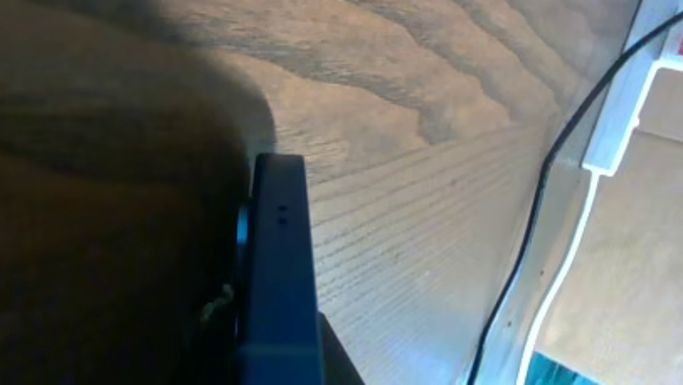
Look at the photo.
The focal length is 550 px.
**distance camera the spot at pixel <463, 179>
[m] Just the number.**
0.204

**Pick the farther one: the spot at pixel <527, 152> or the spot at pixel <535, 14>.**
spot at pixel <527, 152>

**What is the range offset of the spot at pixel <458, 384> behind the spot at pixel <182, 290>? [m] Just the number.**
0.281

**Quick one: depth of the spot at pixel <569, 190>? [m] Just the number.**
0.488

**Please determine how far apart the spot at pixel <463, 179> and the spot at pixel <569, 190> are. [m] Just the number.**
0.320

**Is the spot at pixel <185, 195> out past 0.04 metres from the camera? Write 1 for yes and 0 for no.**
1

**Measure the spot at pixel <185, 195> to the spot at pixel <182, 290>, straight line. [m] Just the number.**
0.017

